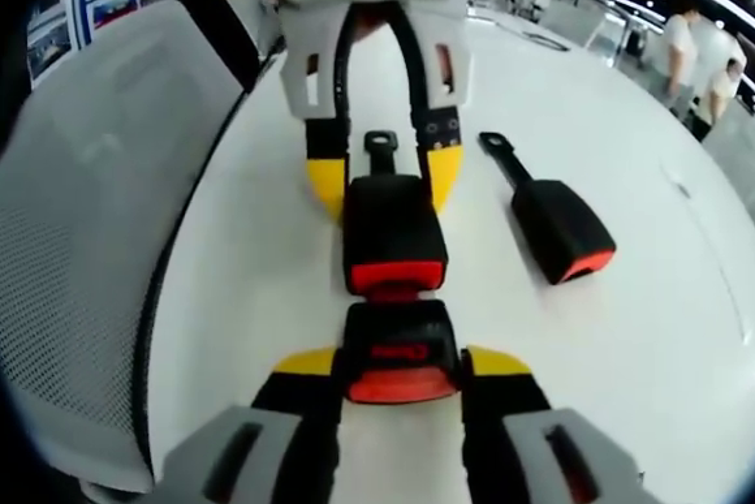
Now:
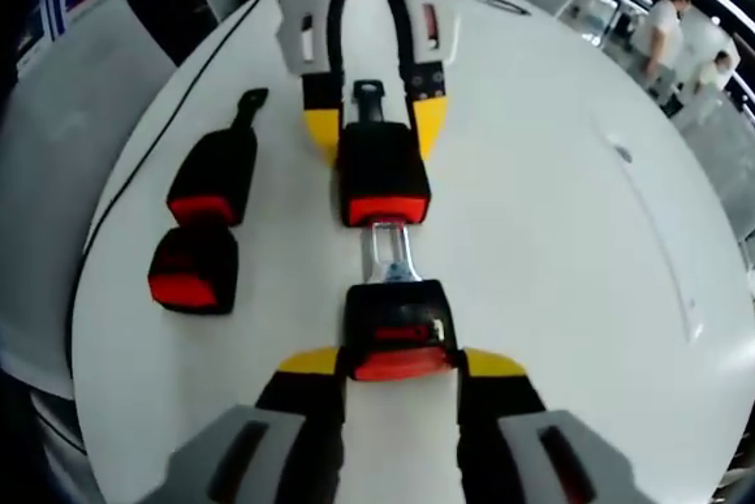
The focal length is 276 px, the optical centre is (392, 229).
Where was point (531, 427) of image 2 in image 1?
on the gripper
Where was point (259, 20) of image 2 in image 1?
hidden
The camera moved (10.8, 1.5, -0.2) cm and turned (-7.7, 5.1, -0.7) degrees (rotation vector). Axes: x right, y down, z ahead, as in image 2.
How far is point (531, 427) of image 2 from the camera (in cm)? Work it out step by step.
In image 1: it moves with the camera, so can't triangulate
Depth ≈ 5.1 cm
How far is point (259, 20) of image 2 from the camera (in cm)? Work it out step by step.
In image 1: hidden, so can't triangulate
Depth ≈ 35.6 cm
